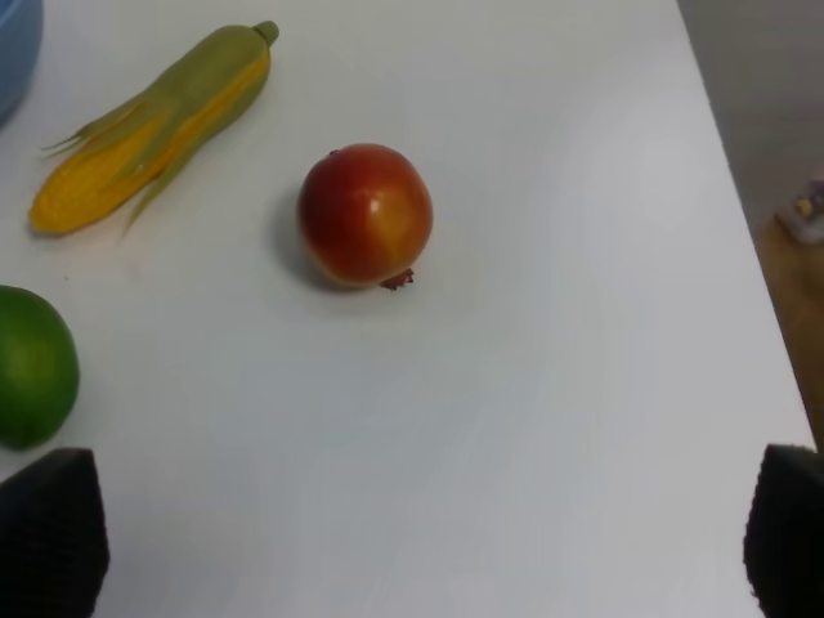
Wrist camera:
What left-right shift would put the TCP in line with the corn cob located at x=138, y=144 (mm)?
It's 159 mm left.
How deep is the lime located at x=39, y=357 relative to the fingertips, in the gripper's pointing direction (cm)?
Estimated 23.1 cm.
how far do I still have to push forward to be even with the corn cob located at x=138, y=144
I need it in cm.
Approximately 35.4 cm.
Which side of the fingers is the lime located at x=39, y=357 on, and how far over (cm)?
Should be 17.6 cm left.
